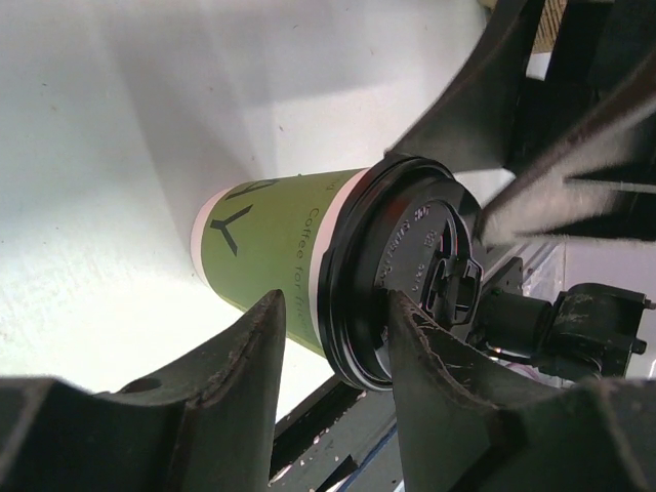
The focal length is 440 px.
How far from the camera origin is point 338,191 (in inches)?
5.91

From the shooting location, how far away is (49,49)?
0.168 metres

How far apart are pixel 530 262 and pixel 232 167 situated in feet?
1.615

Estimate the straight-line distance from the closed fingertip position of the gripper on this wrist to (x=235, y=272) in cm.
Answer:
5.2

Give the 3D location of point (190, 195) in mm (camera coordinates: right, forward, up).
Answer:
(-68, 218, 25)

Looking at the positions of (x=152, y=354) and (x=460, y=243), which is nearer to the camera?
(x=460, y=243)

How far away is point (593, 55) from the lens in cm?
19.1

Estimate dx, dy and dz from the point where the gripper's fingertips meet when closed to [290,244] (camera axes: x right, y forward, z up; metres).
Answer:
(-0.015, 0.004, 0.019)

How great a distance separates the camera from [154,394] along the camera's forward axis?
67 mm

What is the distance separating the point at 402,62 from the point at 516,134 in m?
0.136

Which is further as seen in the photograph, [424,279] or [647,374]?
[647,374]

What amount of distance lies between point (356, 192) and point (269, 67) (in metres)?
0.134

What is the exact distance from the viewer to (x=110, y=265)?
194mm

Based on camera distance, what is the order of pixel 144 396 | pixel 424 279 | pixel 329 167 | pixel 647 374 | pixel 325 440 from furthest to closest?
pixel 647 374 > pixel 325 440 > pixel 329 167 > pixel 424 279 > pixel 144 396

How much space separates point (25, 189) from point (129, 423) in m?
0.160

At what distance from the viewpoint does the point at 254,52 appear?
0.234 meters

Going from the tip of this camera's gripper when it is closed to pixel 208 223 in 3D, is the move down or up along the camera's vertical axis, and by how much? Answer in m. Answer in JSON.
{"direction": "up", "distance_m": 0.029}

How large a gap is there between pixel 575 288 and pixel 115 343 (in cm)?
40.6

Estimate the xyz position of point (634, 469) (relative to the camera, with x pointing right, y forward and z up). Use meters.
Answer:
(0.021, 0.029, -0.015)

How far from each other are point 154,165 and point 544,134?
0.189m

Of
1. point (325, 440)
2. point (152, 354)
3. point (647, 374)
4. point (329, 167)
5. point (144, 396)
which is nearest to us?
point (144, 396)

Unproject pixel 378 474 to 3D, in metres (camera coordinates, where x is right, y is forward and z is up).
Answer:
(0.043, 0.370, -0.193)

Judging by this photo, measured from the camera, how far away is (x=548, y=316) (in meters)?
0.435

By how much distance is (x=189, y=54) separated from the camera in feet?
0.683

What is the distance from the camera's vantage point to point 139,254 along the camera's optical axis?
0.203m

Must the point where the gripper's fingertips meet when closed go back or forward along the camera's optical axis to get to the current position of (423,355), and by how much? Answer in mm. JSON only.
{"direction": "back", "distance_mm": 60}

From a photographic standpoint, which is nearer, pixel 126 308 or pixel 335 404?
pixel 126 308
